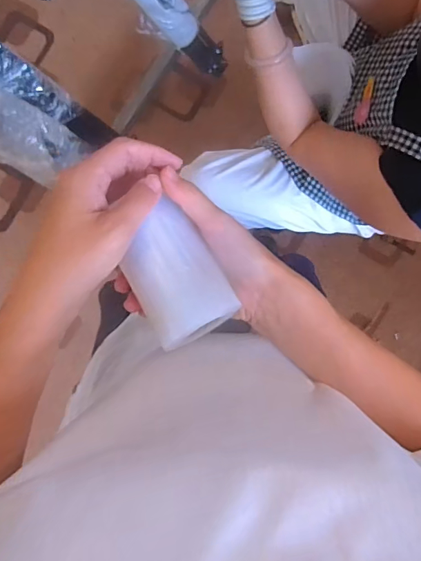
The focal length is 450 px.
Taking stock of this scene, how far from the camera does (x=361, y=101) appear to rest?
0.609 m

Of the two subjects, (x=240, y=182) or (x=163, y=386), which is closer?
(x=163, y=386)

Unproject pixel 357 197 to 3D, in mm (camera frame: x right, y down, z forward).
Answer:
(222, -126, 629)

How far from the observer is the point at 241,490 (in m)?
0.222

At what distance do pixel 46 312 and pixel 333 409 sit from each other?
188 mm

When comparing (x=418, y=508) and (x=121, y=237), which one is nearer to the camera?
(x=418, y=508)

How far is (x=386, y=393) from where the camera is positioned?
1.058ft

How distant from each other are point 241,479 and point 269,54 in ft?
1.832

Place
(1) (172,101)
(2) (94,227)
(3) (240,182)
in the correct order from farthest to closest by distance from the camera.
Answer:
(1) (172,101) → (3) (240,182) → (2) (94,227)

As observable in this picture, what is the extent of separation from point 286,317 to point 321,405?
0.064 m

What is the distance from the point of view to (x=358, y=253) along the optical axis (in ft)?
4.173

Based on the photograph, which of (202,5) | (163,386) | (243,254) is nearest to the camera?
(243,254)

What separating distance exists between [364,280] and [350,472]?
3.728ft

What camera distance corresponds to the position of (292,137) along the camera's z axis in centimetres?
68.5

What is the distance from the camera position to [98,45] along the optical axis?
129.3 cm

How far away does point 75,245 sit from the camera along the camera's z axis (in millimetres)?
274

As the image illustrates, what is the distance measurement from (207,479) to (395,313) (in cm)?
118.4

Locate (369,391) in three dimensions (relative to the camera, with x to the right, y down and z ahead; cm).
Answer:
(11.8, 8.0, 32.1)

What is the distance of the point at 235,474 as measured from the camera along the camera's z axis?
0.760 feet

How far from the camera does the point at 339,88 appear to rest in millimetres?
738

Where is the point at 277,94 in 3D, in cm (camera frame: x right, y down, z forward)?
(10.2, -28.2, 63.8)

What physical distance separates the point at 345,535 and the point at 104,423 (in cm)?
16.1

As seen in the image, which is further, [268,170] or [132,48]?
[132,48]
